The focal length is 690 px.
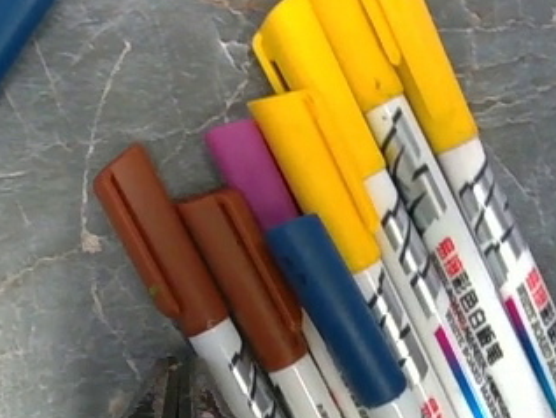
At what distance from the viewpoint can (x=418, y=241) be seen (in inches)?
6.03

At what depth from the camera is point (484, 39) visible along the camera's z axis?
0.562 ft

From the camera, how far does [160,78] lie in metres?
0.152

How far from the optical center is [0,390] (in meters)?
0.138

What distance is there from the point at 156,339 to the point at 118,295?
0.013 m

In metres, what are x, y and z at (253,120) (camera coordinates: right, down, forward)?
(-0.006, -0.018, 0.146)

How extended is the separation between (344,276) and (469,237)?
33 millimetres

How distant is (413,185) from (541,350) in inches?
1.86

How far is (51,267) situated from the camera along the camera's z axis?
0.469 feet

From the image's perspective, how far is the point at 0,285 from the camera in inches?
5.51

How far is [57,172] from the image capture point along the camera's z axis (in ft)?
0.476

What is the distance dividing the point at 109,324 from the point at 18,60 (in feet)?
0.197

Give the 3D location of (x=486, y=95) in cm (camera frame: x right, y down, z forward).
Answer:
(4.8, -2.6, 17.0)

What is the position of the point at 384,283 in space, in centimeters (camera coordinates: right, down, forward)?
(2.2, 1.6, 14.8)

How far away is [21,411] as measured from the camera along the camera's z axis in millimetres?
138

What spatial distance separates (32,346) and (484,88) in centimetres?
11.9

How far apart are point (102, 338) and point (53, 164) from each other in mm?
39

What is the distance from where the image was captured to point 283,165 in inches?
5.71
